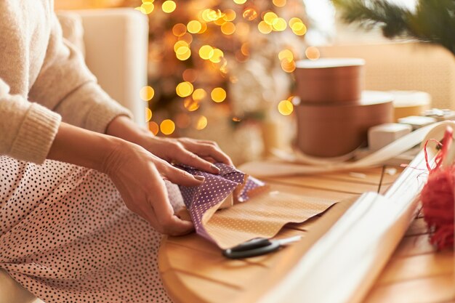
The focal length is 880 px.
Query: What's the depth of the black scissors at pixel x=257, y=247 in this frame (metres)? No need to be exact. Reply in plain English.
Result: The depth of the black scissors at pixel x=257, y=247 is 1.3 meters.
